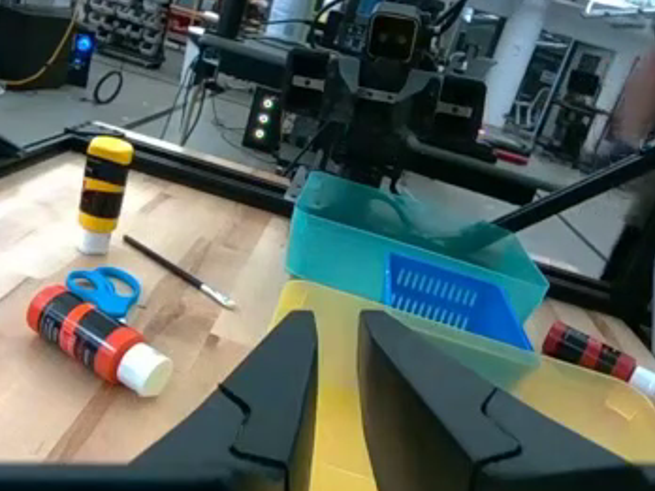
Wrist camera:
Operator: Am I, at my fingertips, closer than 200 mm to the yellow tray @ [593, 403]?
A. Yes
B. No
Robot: B.
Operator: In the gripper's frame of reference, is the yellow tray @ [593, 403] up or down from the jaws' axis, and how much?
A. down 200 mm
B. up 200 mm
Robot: A.
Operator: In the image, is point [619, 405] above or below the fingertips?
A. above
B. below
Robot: B.
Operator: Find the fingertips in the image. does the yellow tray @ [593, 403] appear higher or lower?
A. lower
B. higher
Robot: A.
